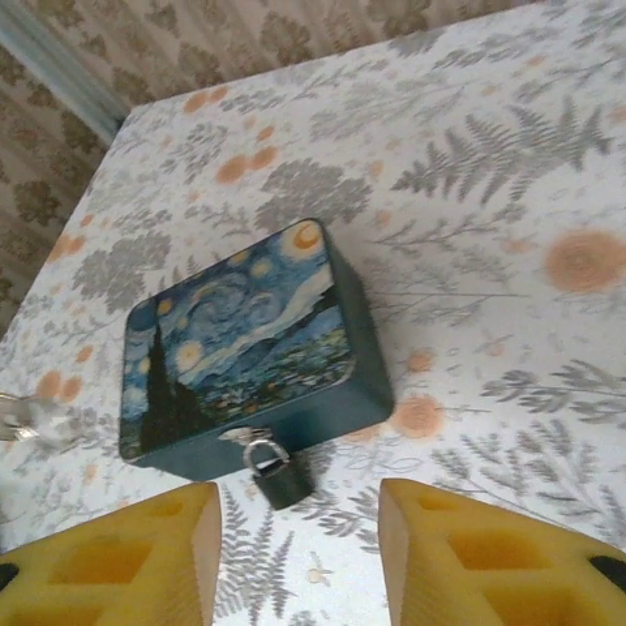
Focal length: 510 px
Before the grasp: does the padlock fit within a 7 centimeters grip aperture? Yes.
For the log: distance between the Starry Night tin near (x=261, y=342) and the padlock near (x=282, y=481)? In centimeters, please. Roughly 9.0 centimeters.
What distance is the padlock from the camera at? In centimeters, please. Roughly 32.2 centimeters.
